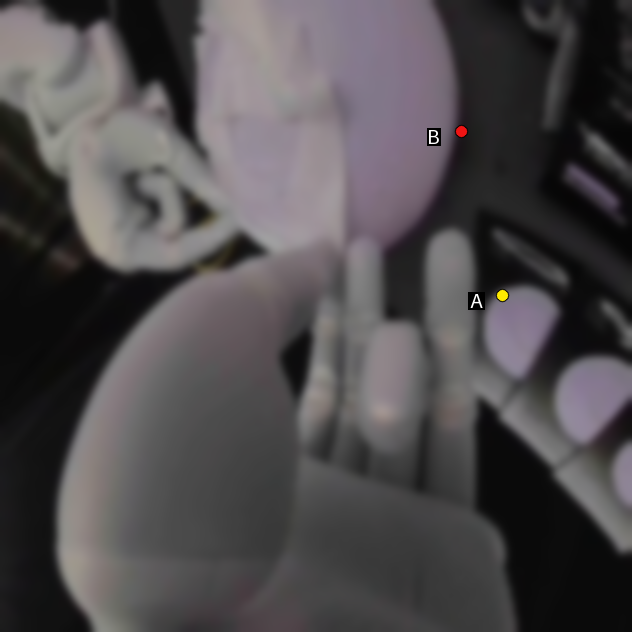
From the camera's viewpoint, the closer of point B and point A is point B.
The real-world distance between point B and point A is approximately 0.115 m.
